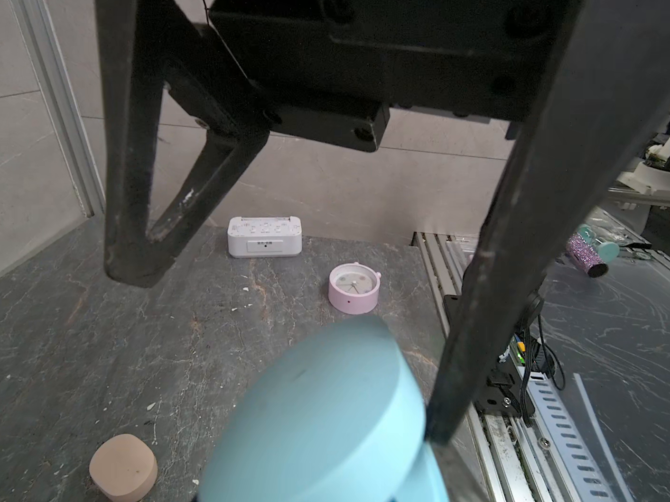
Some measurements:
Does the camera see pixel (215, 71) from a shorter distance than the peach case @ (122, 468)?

Yes.

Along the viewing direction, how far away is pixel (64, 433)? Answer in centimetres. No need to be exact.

34cm.

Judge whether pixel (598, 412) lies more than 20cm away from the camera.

Yes.

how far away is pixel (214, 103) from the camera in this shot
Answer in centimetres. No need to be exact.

11cm.

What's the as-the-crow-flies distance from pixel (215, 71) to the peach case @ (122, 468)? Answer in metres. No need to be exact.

0.34m.

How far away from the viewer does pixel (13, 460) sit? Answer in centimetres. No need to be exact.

31cm.

